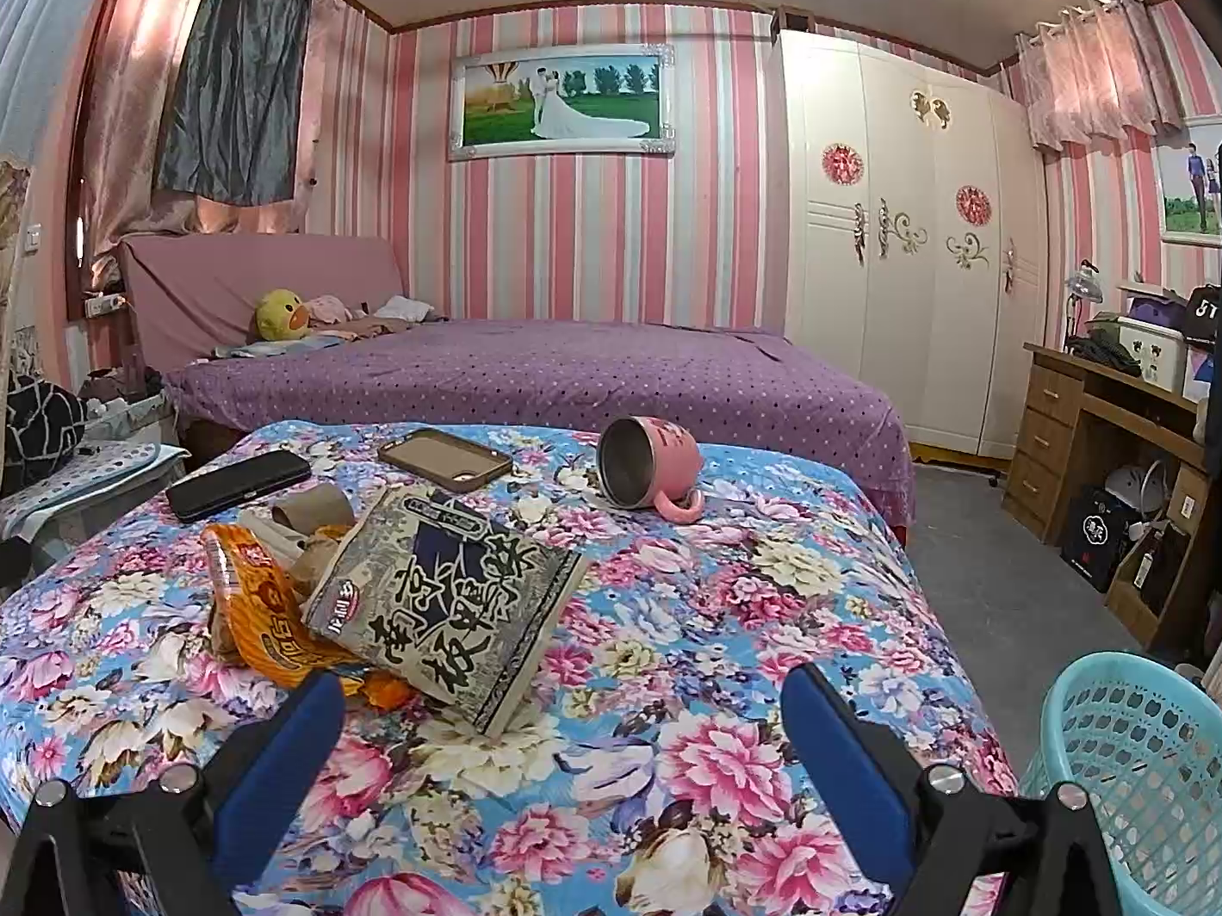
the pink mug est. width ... 9.2 centimeters
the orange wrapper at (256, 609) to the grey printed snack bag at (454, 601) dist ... 10.3 centimeters
